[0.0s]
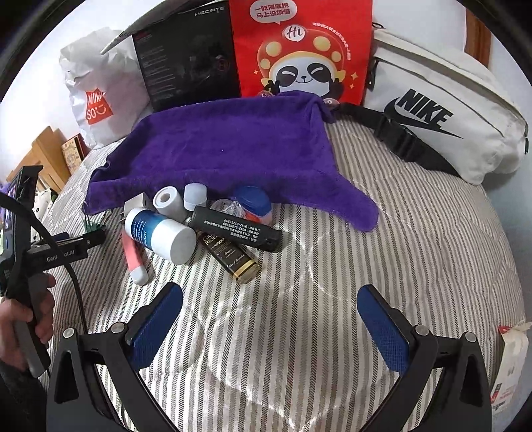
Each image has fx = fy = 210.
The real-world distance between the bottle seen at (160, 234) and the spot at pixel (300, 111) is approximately 11.0in.
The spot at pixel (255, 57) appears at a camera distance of 10.1in.
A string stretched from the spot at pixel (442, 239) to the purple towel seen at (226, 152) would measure 11.5in.
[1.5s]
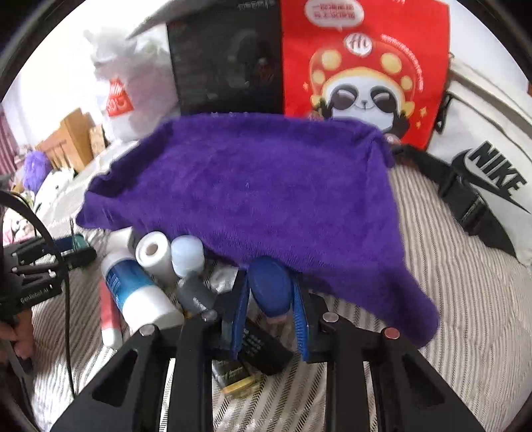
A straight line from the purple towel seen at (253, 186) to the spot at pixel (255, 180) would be 0.4in long.
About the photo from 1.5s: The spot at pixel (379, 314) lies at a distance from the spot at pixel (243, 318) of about 3.6in.
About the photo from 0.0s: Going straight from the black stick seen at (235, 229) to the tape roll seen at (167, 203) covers 3.0in.
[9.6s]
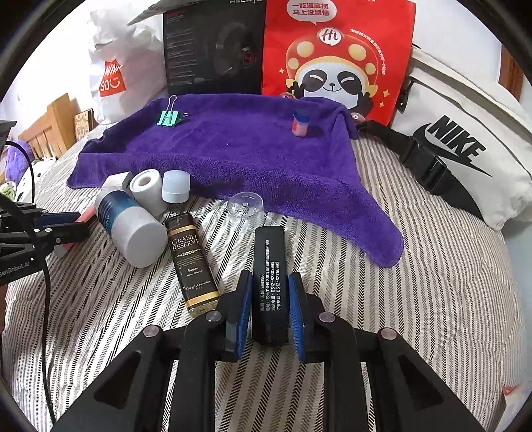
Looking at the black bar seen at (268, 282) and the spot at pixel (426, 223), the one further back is the spot at pixel (426, 223).
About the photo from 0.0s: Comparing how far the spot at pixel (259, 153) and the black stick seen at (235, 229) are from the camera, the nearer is the black stick seen at (235, 229).
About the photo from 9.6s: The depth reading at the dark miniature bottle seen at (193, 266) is 4.7in.
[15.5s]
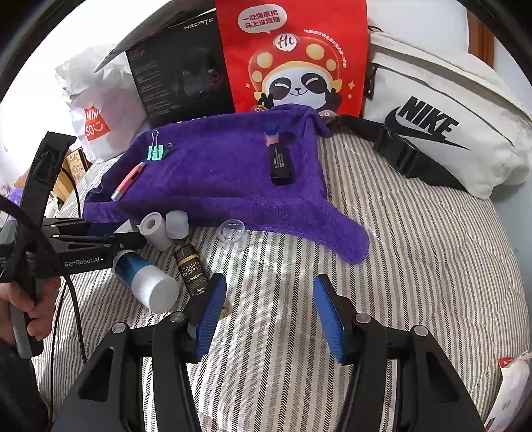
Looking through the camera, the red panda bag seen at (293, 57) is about 9.2in away.
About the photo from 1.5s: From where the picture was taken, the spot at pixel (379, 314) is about 4.5in away.
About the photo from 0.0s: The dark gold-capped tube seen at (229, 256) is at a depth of 6.6in.
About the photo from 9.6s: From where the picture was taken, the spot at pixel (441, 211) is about 7.3in away.
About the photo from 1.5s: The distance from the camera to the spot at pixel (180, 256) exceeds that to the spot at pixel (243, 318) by 1.6in.
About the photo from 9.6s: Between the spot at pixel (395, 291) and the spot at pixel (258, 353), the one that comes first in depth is the spot at pixel (258, 353).
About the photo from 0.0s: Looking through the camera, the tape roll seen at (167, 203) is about 7.1in away.
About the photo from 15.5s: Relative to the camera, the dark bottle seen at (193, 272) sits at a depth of 6.6in.
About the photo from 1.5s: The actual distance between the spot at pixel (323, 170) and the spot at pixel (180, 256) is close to 6.8in.
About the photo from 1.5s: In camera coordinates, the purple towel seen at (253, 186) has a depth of 8.0in.
